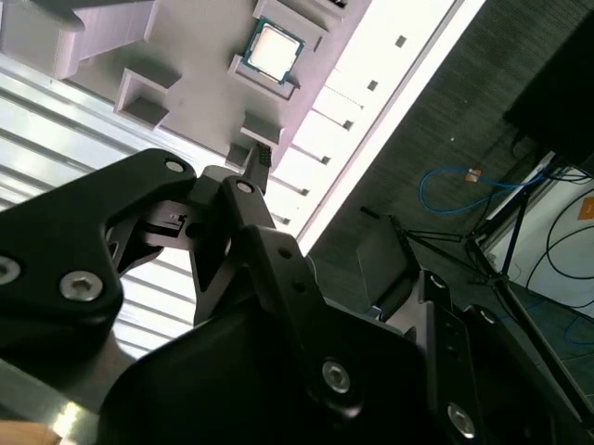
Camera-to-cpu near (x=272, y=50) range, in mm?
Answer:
approx. 284 millimeters
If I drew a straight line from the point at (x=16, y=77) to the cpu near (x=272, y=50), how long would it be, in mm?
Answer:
approx. 226 millimeters
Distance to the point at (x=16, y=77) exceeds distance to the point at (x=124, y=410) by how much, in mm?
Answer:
approx. 262 millimeters
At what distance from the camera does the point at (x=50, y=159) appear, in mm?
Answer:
approx. 357 millimeters
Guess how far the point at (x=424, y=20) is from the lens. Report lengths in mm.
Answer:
approx. 290 millimeters
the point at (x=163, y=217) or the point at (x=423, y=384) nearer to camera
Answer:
the point at (x=423, y=384)
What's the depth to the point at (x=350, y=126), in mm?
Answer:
approx. 339 millimeters
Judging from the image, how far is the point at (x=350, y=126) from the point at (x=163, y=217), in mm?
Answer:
approx. 265 millimeters
